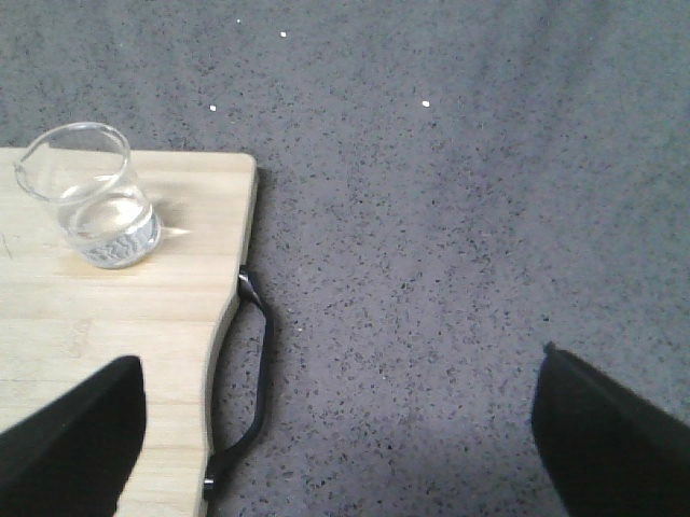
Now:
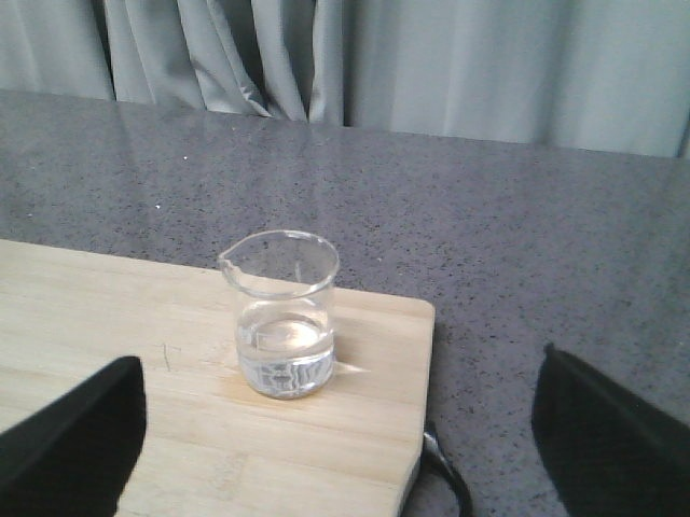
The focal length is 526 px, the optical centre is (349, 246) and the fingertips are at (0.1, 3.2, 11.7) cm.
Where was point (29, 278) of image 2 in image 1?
out of view
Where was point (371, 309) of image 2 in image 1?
[196, 170]
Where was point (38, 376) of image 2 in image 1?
out of view
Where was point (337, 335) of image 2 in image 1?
[165, 202]
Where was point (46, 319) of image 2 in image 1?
out of view
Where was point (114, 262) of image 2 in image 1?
out of view
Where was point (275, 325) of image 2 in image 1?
[97, 207]
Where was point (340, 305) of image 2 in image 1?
[167, 170]
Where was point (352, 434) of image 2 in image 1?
[177, 288]
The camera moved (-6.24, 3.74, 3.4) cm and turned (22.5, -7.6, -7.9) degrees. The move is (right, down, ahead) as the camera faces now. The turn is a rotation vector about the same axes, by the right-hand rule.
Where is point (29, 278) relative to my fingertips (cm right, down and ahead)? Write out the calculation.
Same point in image 1: out of view, so can't triangulate
Depth by eye ~ 30.6 cm
Right of the camera ~ -18.3 cm
Down from the camera ~ 1.8 cm
From the fingertips = (right, down, depth) - fingertips = (-18.3, 1.8, 30.6) - (0.1, 3.2, 11.7) = (-18.4, -1.4, 18.9) cm
Between the fingers? no
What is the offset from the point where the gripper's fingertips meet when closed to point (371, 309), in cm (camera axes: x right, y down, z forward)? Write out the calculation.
Same point in image 1: (196, 170)
Lens distortion: small
With the camera's turn undone = (196, 170) rotated by (-22.5, 7.6, 7.9) degrees = (266, 363)
Disparity in x = 266 - 371 = -105 px
Pixels from centre = 266 - 349 = -83 px
Depth = (focal length * move right - pixels from centre * move ahead) / disparity = (526 * (-6.24) - (-83) * 3.4) / (-105) = (-3282.24 - (-282.2)) / (-105) = -3000.04 / (-105) = 28.6 cm
Right of the camera = (x - centre x) * depth / focal length = (371 - 349) * 28.6 / 526 = 1.2 cm
Down from the camera = (y - centre y) * depth / focal length = (309 - 246) * 28.6 / 526 = 3.4 cm
From the fingertips = (right, down, depth) - fingertips = (1.2, 3.4, 28.6) - (0.1, 3.2, 11.7) = (1.1, 0.2, 16.9) cm
Between the fingers? no
